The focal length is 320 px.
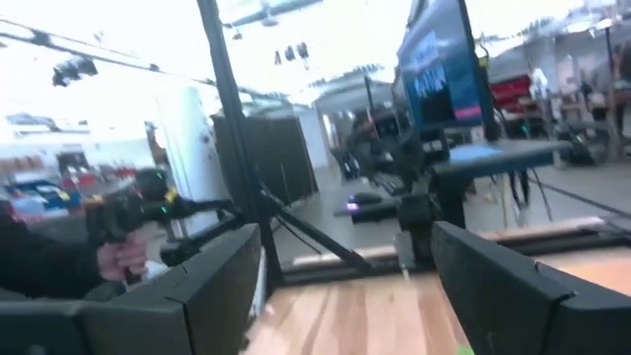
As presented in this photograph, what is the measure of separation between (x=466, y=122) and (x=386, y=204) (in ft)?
1.21

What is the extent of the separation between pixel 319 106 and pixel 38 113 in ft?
10.58

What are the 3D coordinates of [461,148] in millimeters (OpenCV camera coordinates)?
(601, -131, 1319)

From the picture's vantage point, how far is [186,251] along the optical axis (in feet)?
2.65

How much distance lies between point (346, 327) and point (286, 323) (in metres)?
0.12

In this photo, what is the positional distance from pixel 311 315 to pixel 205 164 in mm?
3760

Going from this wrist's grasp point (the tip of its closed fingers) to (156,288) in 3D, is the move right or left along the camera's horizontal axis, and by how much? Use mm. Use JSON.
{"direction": "left", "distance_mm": 43}

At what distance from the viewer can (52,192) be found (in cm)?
319.2

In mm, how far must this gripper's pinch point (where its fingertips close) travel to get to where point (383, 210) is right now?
1009

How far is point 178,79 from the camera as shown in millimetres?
3888

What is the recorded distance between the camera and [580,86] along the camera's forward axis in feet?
13.93

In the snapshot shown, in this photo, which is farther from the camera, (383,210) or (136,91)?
(136,91)

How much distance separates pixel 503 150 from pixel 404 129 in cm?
76.2

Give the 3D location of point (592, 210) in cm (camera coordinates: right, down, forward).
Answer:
(264.9, 29.2, 304.6)

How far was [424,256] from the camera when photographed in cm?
69.6

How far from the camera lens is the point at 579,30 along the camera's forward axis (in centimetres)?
411.7

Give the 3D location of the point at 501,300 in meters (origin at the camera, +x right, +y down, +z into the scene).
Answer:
(0.042, 0.028, 0.073)

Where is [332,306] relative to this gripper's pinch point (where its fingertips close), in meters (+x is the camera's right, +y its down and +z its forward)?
(0.022, 0.233, 0.529)

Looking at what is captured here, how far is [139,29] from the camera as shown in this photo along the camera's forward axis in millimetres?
3393

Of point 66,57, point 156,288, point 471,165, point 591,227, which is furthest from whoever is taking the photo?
point 66,57

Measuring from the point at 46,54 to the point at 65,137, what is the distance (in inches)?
34.82

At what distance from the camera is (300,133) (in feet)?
14.45

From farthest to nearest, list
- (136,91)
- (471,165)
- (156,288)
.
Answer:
(136,91)
(471,165)
(156,288)

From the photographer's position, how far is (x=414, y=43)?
1.28 metres

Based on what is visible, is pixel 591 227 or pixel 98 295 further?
pixel 591 227

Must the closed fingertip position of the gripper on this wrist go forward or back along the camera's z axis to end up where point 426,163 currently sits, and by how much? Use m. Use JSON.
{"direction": "forward", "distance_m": 0.426}

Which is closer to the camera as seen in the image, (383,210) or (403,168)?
(403,168)
